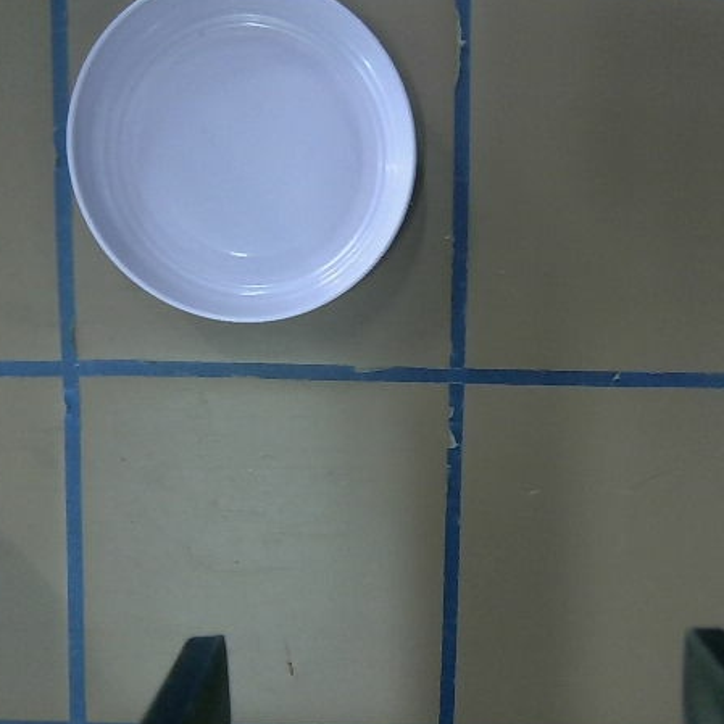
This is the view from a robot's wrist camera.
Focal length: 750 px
Q1. How far off is the plate at (244, 145) from the fingertips in each gripper direction (metres)? A rough figure will do.
A1. left 0.10, up 0.17 and forward 0.31

